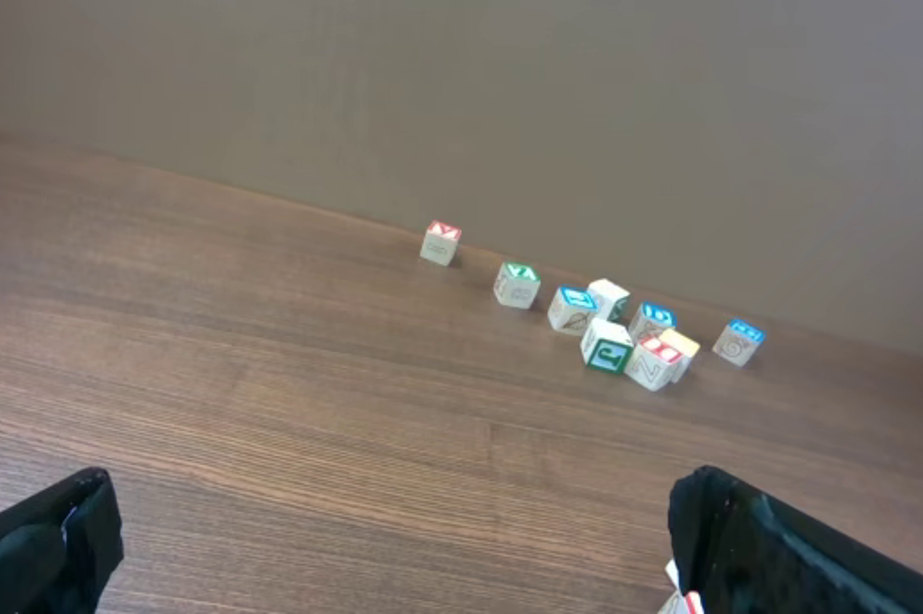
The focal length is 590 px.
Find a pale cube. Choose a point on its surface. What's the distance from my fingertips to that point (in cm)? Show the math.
Where the fingertips would meet: at (401, 498), depth ≈ 9.5 cm
Pale cube: at (518, 280), depth ≈ 52.6 cm
Ahead = object depth − fingertip depth = 52.6 − 9.5 = 43.1 cm
Right of the fingertips ≈ 10.1 cm
Down from the fingertips ≈ -4.4 cm
Distance = √(ahead² + right² + down²) = √(43.1² + 10.1² + (-4.4)²) = 44.5 cm
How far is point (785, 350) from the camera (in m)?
0.606
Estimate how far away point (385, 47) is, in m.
0.540
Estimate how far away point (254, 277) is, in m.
0.470
